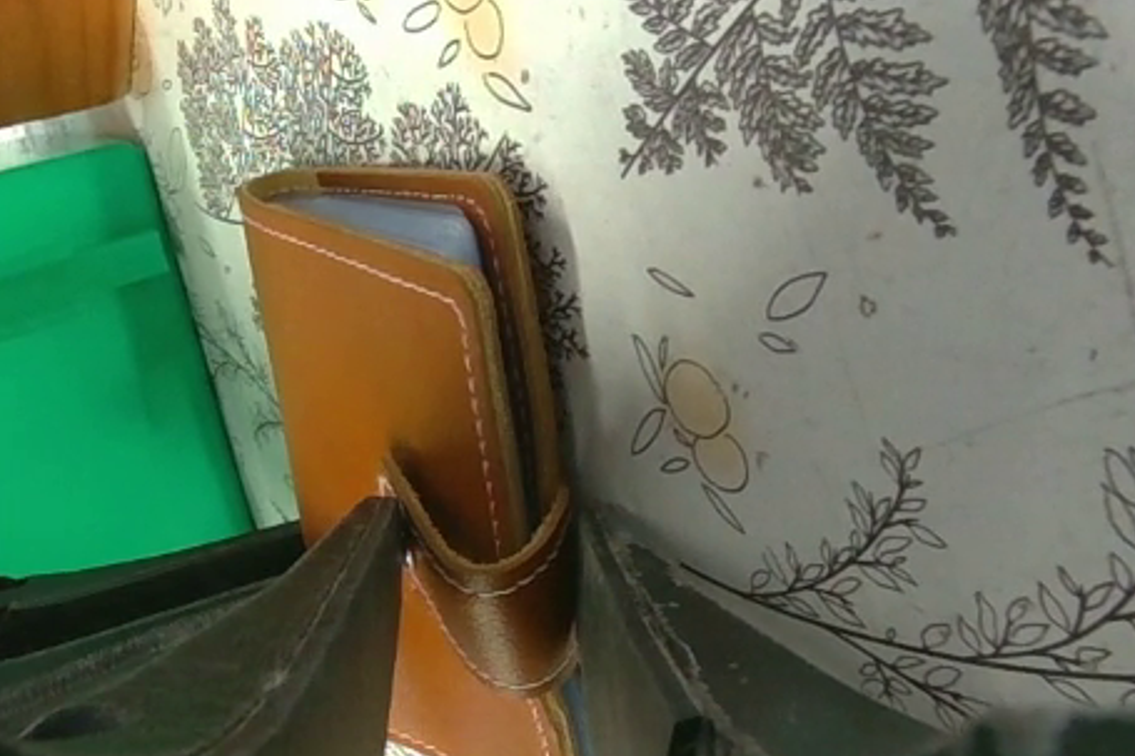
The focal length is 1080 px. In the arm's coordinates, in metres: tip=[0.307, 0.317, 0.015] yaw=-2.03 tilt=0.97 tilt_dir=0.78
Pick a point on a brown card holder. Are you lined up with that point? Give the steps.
Brown card holder: at (407, 330)
Spot straight below the gripper: (488, 524)
Error right in the picture ≈ -0.013 m
Error up in the picture ≈ 0.026 m
Picture right, in the arm's axes = (cos(yaw), sin(yaw)) = (cos(-2.03), sin(-2.03)) = (-0.443, -0.896)
Picture up, in the arm's axes = (-sin(yaw), cos(yaw)) = (0.896, -0.443)
Move = error right × picture right + error up × picture up = -0.013 × (-0.443, -0.896) + 0.026 × (0.896, -0.443) = (0.029, 0.000) m
New position = tip + move = (0.307, 0.317) + (0.029, 0.000) = (0.336, 0.317) m
Distance to move = √(0.029² + 0.000²) = 0.029 m
Lined up (within 0.02 m)? 0.029 ≥ 0.02, so no
